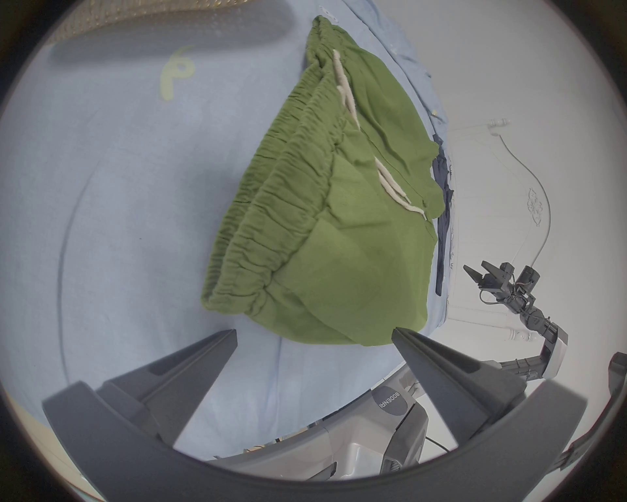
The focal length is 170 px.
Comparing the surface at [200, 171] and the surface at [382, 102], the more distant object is the surface at [382, 102].
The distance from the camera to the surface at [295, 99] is 84 mm.
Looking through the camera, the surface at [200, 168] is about 76 mm away.
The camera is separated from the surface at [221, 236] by 79 mm.
